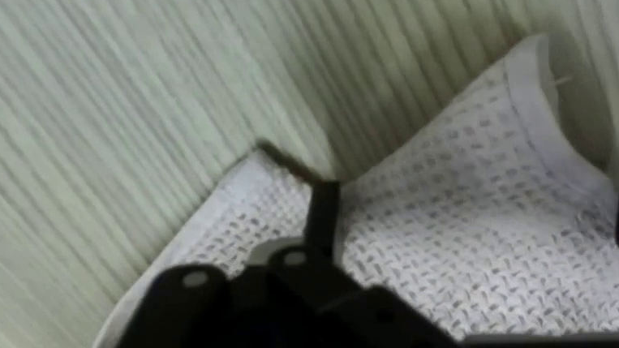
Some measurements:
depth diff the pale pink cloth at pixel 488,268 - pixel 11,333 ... -6.0 cm.
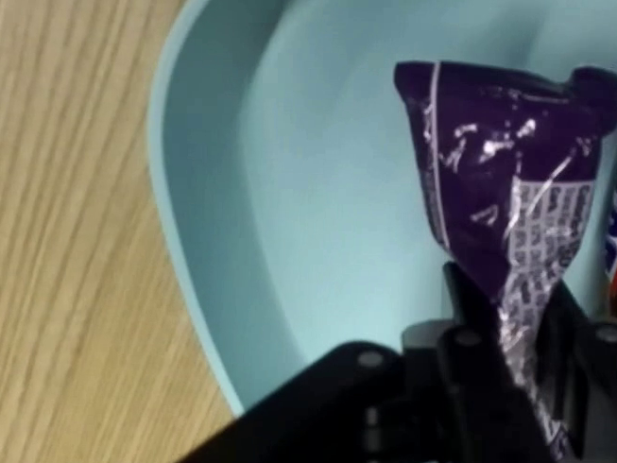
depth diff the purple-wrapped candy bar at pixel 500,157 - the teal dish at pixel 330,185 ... -7.5 cm.
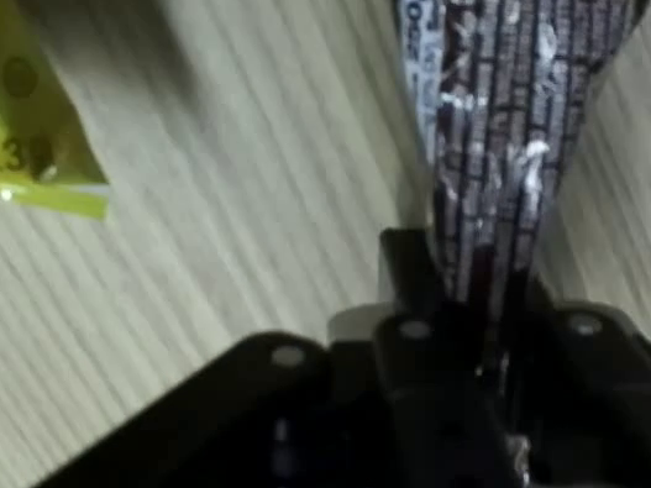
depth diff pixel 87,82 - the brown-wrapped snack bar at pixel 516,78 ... 5.9 cm.
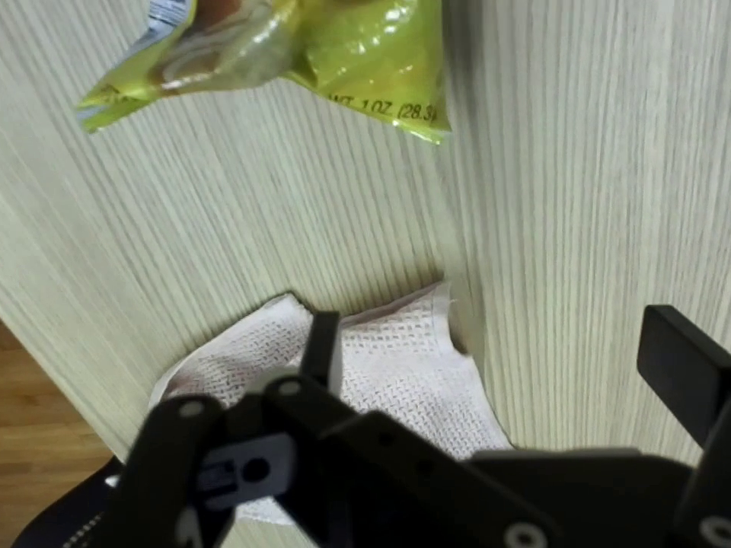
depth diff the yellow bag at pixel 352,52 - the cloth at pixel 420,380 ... -14.8 cm.
